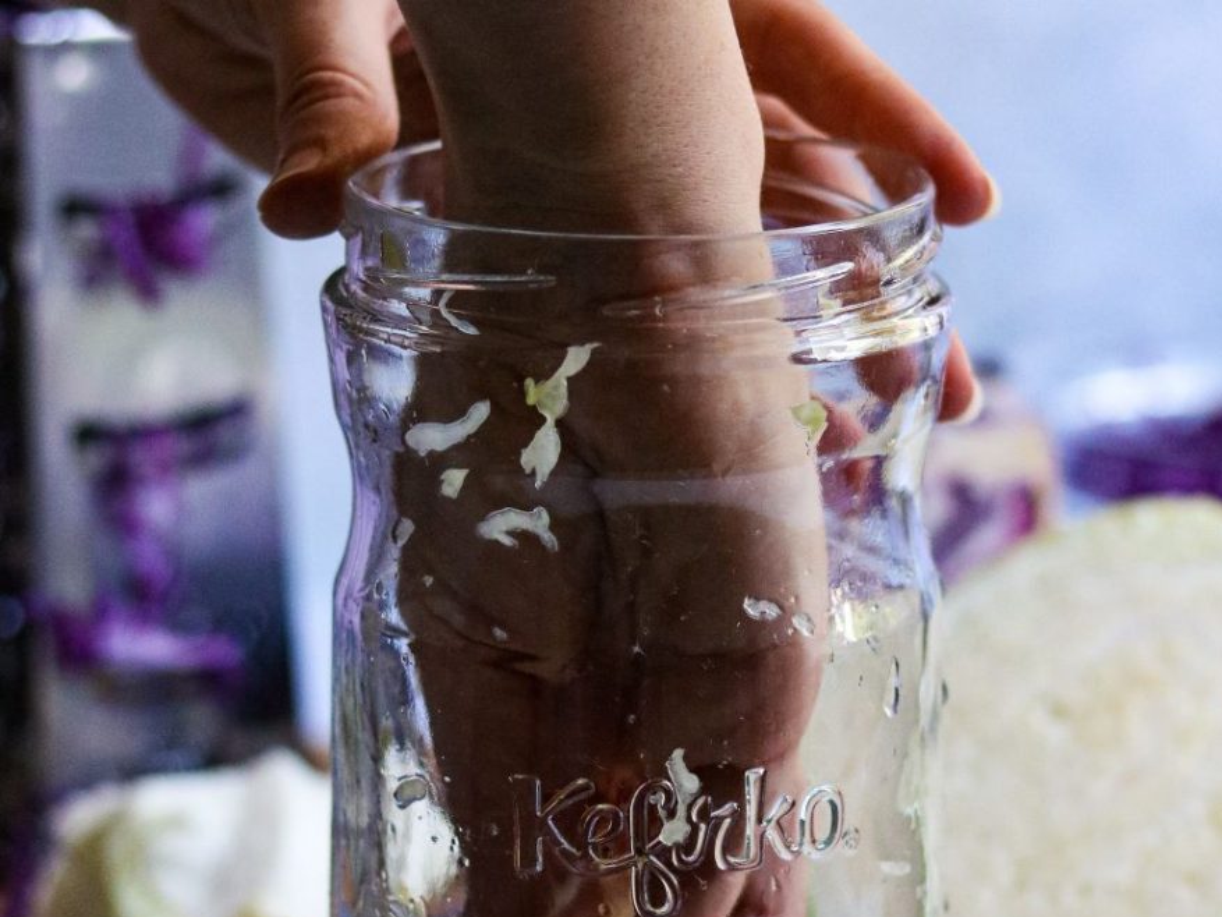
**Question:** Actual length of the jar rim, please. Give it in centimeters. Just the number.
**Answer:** 10.1

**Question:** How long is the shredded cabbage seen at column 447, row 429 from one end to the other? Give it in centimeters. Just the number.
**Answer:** 1.5

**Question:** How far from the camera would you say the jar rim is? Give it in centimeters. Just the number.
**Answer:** 51.6

